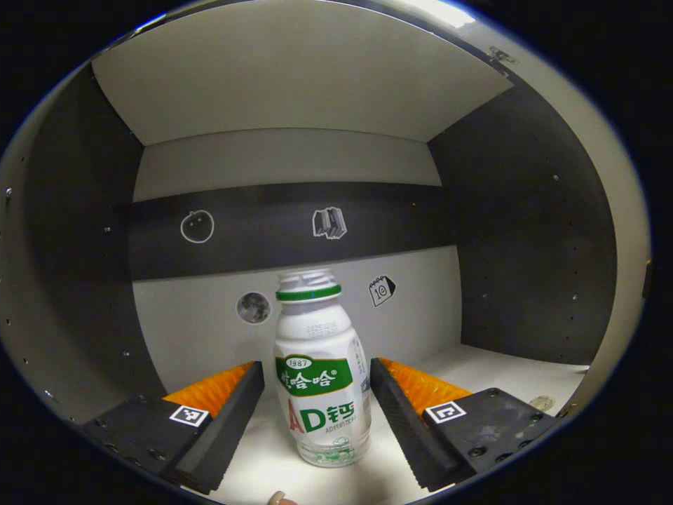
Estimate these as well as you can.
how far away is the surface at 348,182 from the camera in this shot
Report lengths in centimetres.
29.6 cm.
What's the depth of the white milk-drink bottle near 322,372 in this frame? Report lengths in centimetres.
10.9 cm.
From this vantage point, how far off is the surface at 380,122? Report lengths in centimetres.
29.8 cm.
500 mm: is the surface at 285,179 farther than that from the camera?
No.
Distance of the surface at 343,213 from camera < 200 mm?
No.
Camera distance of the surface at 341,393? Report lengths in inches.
4.3 in.
